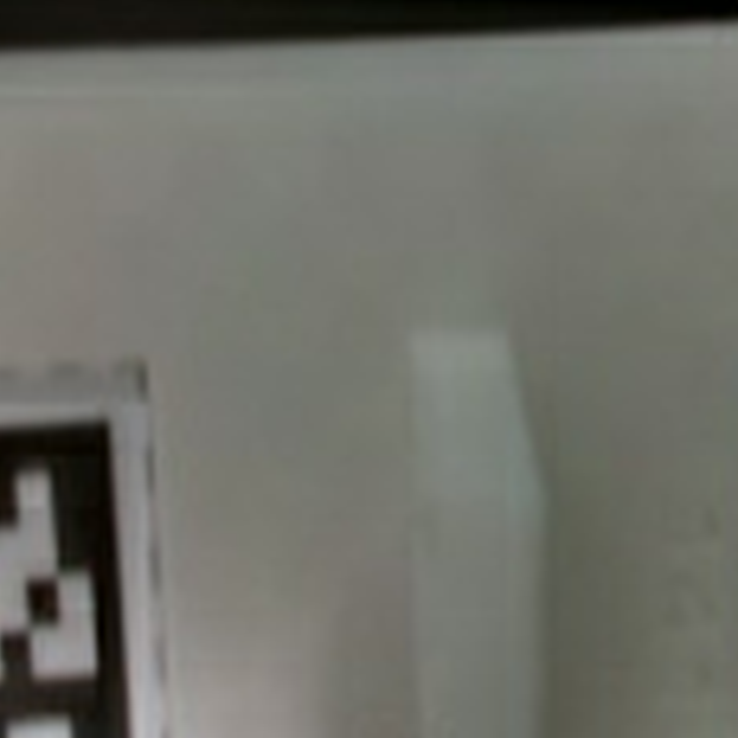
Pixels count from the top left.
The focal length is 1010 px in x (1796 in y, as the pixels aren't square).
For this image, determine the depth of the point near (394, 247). Looks like 0.074 metres.
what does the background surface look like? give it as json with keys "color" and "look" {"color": "grey", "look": "plain and smooth"}
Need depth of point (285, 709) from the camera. Close to 0.081 metres.
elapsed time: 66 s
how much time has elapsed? 66 seconds
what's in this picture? a blurry close-up of a plain greyish surface with a pale, long block-like shape on it and part of a black and white square-patterned marker at the left edge.
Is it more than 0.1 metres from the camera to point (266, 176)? nope
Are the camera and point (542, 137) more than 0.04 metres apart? yep
